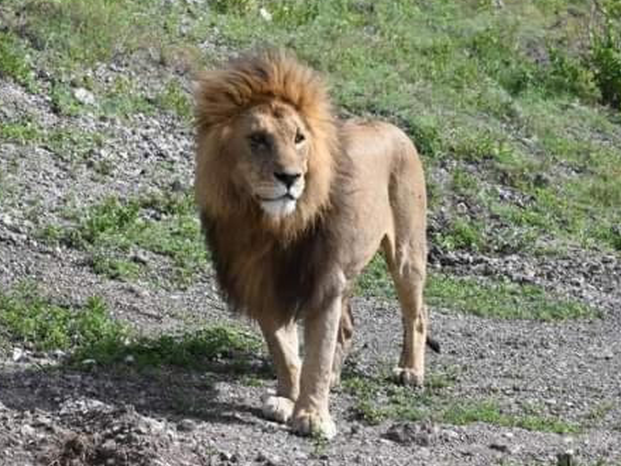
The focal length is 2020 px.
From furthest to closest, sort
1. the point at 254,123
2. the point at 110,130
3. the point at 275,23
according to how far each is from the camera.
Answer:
the point at 275,23
the point at 110,130
the point at 254,123

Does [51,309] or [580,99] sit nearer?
[51,309]

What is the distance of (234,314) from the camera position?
387 inches

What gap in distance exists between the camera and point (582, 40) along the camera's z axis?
777 inches

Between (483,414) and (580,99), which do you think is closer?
(483,414)

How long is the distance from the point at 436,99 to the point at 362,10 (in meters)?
1.99

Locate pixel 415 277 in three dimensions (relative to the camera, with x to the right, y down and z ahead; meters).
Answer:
(0.56, 0.24, 10.88)

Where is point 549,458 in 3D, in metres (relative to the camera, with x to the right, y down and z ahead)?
(1.09, 1.02, 9.23)

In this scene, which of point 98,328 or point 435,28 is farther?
point 435,28

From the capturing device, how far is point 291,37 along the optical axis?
55.3 feet

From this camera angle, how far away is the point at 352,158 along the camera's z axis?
9.83 m

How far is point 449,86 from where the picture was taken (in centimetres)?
1712

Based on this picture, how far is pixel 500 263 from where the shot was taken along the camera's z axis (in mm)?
13769

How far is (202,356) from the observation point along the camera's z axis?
1039 centimetres

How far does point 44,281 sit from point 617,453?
3.51 m

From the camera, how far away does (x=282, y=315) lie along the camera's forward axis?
374 inches

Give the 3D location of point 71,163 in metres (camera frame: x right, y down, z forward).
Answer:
(-1.58, -0.46, 13.34)

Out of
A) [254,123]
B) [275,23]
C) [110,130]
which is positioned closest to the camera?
[254,123]

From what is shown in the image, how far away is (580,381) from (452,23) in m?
8.18

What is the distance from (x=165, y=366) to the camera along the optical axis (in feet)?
33.3

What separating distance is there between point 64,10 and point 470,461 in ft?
23.7

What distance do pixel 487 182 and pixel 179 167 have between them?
2.60 m

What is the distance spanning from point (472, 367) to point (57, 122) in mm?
4015
